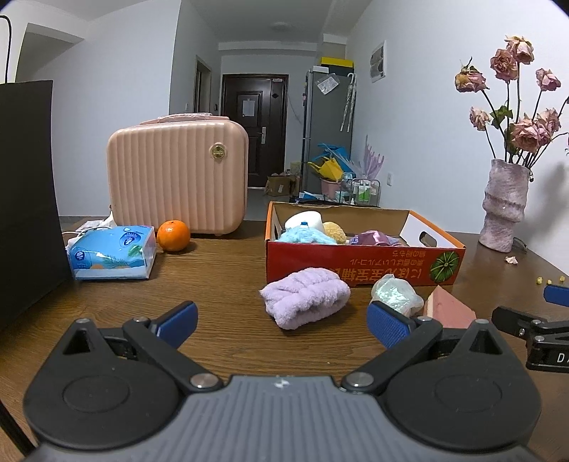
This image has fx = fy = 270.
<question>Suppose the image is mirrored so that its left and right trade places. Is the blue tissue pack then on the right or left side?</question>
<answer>right</answer>
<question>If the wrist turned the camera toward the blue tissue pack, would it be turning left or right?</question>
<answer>left</answer>
